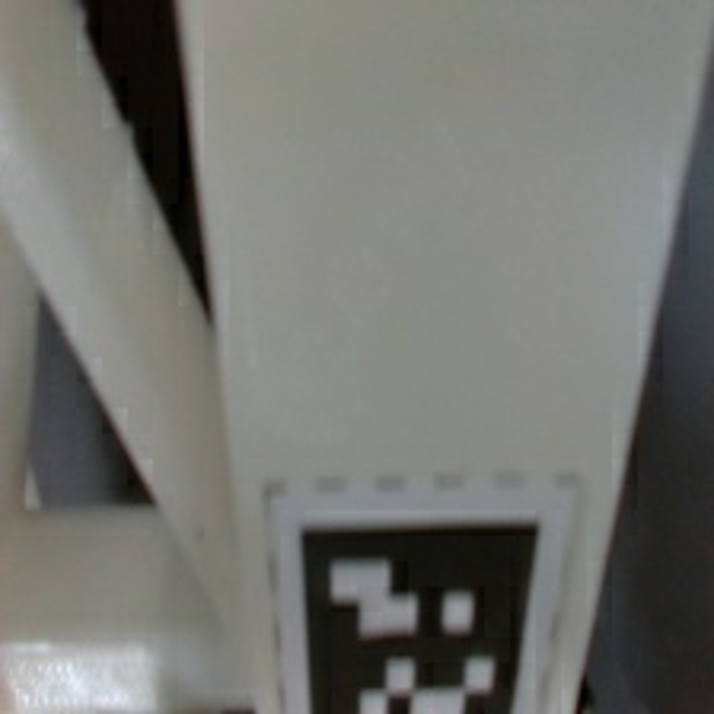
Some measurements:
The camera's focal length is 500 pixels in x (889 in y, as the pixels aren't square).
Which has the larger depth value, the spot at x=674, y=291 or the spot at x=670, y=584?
the spot at x=670, y=584
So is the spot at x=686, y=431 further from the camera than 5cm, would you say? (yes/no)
yes
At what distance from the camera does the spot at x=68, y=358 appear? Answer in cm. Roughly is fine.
10cm
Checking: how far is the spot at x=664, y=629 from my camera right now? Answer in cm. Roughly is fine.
11cm
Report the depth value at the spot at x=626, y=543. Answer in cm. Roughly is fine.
11cm
